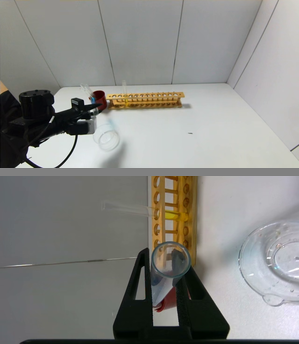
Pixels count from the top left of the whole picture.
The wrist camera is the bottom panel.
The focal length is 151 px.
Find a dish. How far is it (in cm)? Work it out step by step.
Location: (273, 262)
Opposite edges: (268, 223), (268, 304)
Apparent size = 304 - 223 = 81 px
Physical size ~ 10.8 cm
Distance from the camera = focal length * physical size / apparent size = 151 * 10.8 / 81 = 20.1 cm
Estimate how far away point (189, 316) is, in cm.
7.2
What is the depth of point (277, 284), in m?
0.195
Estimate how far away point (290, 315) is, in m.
0.190
